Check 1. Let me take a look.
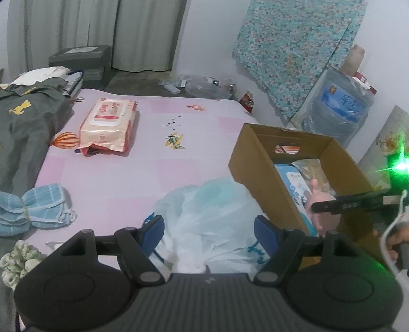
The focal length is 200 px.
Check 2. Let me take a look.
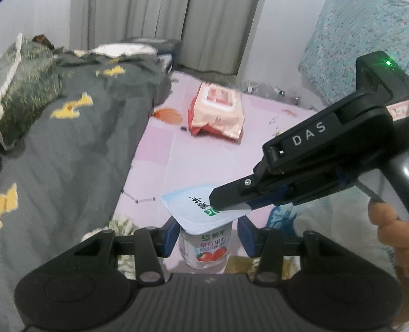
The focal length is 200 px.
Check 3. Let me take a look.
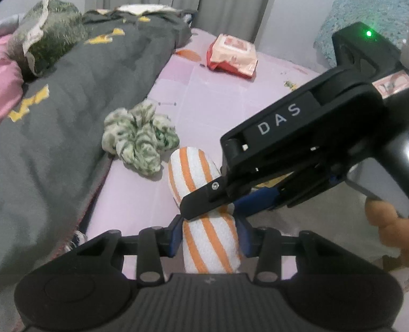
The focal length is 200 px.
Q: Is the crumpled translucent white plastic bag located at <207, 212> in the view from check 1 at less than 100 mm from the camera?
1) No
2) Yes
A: 1) No
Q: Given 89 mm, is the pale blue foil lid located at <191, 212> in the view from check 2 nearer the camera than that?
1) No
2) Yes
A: 1) No
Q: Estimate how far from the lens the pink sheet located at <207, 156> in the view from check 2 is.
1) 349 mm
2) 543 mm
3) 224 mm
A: 1) 349 mm
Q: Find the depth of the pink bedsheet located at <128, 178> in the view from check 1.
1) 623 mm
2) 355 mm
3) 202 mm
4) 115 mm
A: 2) 355 mm
